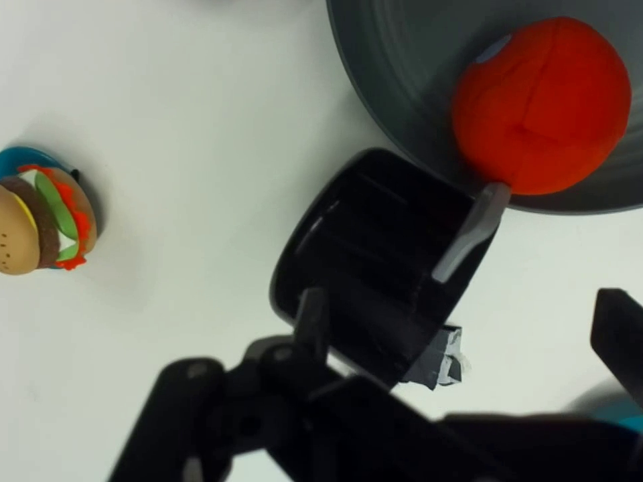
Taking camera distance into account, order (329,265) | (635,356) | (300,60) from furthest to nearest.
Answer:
(300,60) → (329,265) → (635,356)

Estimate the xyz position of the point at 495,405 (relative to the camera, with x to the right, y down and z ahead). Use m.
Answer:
(0.125, 0.118, 0.343)

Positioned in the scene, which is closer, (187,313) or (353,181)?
(353,181)

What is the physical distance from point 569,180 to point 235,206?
22.5 cm

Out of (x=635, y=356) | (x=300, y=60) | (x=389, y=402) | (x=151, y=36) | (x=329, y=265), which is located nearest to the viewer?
(x=389, y=402)

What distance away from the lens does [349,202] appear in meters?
0.229

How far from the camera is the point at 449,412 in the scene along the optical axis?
14.04 inches

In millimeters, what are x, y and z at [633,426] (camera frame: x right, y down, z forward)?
(196, 117, 294)

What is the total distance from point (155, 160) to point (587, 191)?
286 millimetres

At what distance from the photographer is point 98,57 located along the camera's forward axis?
353 mm

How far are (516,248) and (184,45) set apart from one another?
0.825 feet

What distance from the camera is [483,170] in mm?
227

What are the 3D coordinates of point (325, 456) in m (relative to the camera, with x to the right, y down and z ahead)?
(0.001, 0.043, 0.098)

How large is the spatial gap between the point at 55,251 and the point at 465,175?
0.924 feet

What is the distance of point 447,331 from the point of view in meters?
0.325

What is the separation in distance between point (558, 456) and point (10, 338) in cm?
51.9

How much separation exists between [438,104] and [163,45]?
0.186 metres

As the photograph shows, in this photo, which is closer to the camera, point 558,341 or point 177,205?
point 558,341

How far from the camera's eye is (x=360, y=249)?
0.727ft

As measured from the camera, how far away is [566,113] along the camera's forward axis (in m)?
0.194

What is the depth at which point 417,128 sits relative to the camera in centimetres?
27.8

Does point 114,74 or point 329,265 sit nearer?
point 329,265

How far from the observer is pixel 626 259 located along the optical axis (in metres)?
0.282
